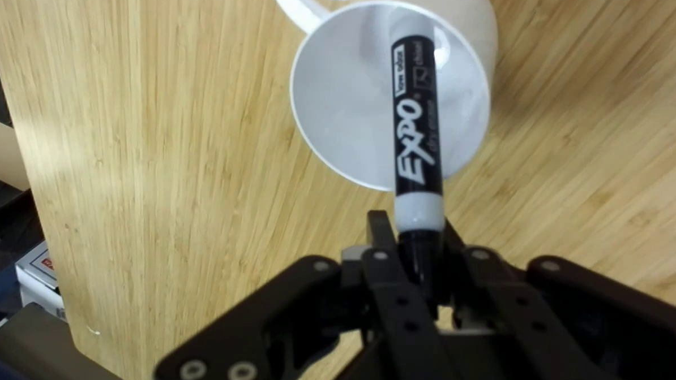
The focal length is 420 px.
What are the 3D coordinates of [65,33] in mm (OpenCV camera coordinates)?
(-198, -114, 300)

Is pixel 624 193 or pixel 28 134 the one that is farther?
pixel 28 134

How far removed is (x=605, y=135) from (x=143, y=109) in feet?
0.99

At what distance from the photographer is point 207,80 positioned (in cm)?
27.6

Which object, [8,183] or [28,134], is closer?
[28,134]

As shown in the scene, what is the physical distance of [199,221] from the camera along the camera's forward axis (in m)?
0.37

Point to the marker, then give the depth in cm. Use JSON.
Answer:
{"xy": [416, 125], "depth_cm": 15.1}

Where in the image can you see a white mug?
(338, 102)

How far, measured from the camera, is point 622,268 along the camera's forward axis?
0.24m

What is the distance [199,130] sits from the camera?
0.31m

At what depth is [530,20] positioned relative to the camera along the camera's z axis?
18.7cm

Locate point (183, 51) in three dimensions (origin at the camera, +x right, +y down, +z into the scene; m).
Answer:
(-0.101, -0.091, 0.270)

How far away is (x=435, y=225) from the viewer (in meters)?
0.14

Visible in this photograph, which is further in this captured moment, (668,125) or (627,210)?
(627,210)

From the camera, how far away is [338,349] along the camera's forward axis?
1.324 feet

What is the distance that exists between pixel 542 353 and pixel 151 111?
30.8 centimetres

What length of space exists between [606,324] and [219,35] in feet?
0.79

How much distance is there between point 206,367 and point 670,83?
8.32 inches

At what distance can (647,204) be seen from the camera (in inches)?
8.38
